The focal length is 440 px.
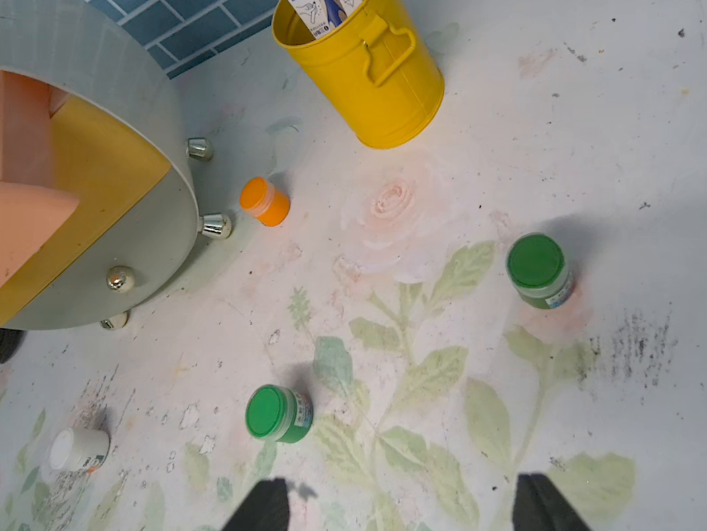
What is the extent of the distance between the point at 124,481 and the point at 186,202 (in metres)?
0.235

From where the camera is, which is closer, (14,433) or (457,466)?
(457,466)

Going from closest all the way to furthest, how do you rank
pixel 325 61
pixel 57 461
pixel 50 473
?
1. pixel 325 61
2. pixel 57 461
3. pixel 50 473

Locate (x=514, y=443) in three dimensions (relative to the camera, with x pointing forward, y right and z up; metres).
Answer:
(0.252, 0.093, -0.094)

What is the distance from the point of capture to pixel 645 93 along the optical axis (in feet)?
0.920

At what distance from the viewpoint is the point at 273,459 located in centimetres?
34.0

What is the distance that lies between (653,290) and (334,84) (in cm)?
24.9

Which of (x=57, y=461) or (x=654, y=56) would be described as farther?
(x=57, y=461)

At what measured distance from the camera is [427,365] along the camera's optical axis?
0.980 ft

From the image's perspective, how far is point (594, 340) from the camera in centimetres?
24.7

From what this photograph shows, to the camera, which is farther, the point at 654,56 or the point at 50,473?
the point at 50,473

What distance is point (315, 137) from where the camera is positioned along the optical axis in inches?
17.86

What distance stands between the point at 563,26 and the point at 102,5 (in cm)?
59.7

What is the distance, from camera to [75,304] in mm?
441

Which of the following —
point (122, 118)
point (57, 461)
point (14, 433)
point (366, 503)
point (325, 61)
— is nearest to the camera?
point (366, 503)

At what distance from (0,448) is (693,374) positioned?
0.684m

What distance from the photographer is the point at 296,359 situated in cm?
36.2

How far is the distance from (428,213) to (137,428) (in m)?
0.325

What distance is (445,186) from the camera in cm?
34.2

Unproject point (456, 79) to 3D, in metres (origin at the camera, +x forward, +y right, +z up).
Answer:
(0.377, 0.091, 0.152)

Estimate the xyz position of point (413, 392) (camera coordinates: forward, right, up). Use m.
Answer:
(0.297, 0.041, -0.078)

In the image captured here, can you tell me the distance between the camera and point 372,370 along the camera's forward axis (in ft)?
1.053

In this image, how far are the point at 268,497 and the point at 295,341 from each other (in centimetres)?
28.2
